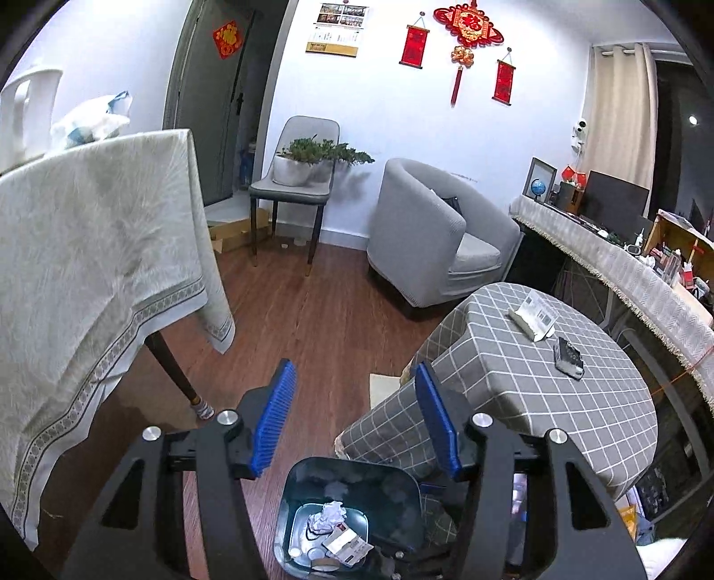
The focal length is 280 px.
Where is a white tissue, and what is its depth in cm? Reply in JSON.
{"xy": [323, 522], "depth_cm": 44.7}
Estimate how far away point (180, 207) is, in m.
0.321
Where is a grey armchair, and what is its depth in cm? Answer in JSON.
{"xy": [435, 254], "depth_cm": 104.7}
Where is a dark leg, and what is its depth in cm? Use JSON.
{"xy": [321, 208], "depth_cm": 128.1}
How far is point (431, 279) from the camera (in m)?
1.107
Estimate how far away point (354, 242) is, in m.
1.805
